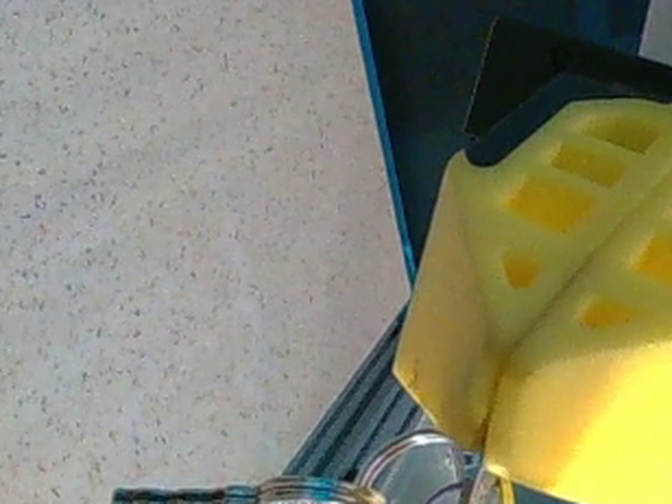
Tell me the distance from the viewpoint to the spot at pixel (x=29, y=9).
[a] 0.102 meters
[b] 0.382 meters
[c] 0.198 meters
[b] 0.382 meters
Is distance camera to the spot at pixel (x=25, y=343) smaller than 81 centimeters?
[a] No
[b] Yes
[b] Yes
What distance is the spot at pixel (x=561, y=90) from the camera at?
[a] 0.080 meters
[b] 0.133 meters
[b] 0.133 meters
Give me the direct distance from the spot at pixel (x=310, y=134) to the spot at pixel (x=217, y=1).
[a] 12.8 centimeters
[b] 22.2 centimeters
[a] 12.8 centimeters
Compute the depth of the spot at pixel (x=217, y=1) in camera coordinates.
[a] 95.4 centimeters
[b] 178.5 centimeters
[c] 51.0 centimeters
[c] 51.0 centimeters
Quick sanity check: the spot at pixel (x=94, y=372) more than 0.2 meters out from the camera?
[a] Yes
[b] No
[a] Yes
